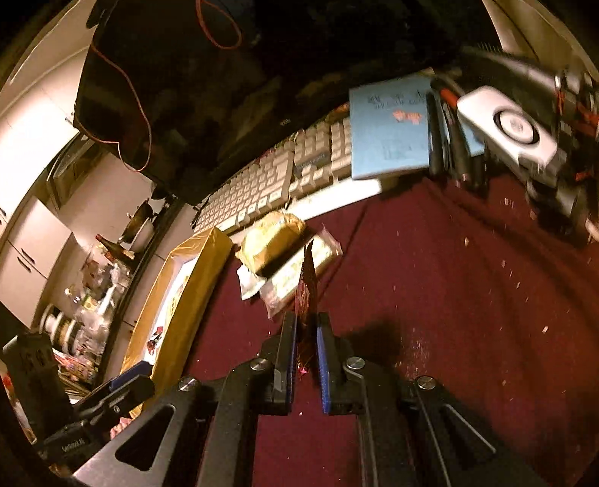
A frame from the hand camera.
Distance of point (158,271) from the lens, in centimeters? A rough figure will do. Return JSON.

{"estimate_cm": 103}

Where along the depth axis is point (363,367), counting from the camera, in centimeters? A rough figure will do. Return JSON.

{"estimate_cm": 7}

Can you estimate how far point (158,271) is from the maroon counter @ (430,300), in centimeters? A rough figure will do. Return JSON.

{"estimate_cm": 121}

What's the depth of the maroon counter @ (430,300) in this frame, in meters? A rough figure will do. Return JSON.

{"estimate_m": 0.12}

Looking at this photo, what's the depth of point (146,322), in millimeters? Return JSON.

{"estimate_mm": 392}

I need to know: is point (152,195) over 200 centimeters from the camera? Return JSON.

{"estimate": false}

